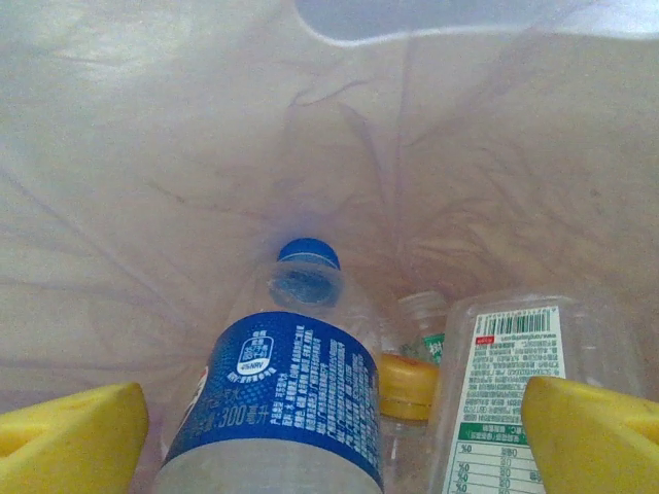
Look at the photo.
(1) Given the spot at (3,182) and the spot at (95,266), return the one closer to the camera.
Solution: the spot at (3,182)
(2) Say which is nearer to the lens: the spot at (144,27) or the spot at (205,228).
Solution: the spot at (144,27)
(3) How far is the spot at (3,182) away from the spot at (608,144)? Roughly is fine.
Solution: around 16 cm
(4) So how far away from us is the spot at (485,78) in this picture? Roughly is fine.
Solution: around 11 cm
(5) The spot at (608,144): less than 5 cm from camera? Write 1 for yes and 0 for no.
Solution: 0
